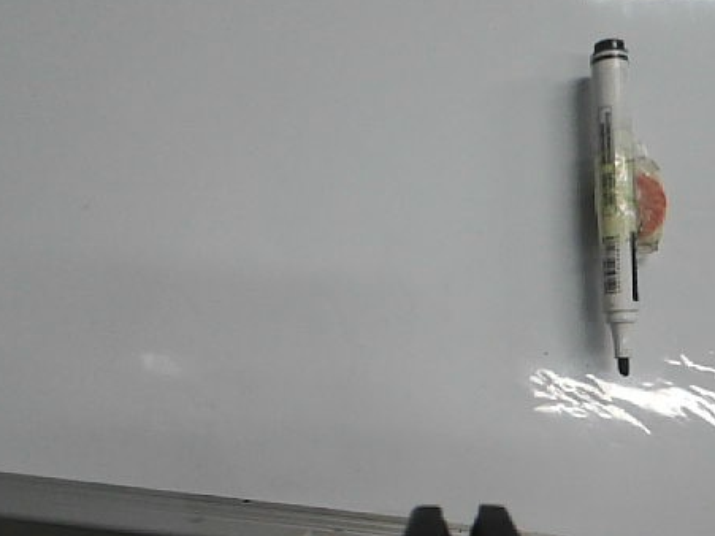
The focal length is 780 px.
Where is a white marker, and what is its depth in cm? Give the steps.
Position in the image: (611, 64)
Edge pixels: (606, 40), (626, 375)
Size in the image = sqrt((626 - 606)^2 + (375 - 40)^2) = 336 px
Real size ≈ 13.7 cm
Distance from the camera = focal length * real size / size in the image = 780 * 13.7 / 336 = 31.8 cm
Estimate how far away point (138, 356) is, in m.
0.343
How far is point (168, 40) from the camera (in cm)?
34.4
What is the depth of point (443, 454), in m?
0.340
